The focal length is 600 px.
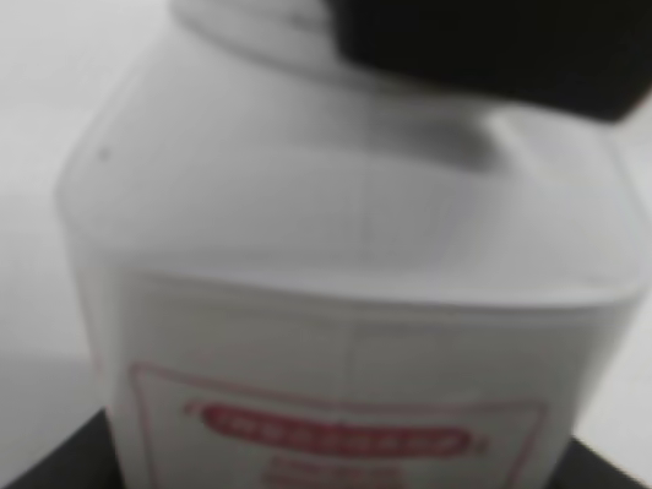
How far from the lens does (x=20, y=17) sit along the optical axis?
0.27 metres

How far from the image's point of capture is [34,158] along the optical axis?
0.20 metres

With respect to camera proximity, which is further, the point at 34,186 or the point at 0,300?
the point at 34,186

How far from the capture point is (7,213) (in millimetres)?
178

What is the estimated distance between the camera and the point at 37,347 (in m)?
0.14

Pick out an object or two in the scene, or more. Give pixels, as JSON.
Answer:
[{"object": "bottle", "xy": [362, 322]}]

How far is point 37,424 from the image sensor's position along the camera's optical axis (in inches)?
5.09

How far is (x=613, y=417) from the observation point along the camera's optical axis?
0.482ft

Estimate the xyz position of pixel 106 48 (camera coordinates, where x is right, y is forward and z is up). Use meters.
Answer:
(-0.097, 0.261, 0.086)

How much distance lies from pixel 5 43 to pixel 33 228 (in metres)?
0.13

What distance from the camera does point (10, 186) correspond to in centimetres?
18.8

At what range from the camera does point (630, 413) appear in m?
0.15

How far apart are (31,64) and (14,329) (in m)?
0.14

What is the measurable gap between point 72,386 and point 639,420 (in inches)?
5.18

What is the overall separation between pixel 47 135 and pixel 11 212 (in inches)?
1.70

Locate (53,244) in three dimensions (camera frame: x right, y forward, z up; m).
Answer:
(-0.078, 0.171, 0.000)
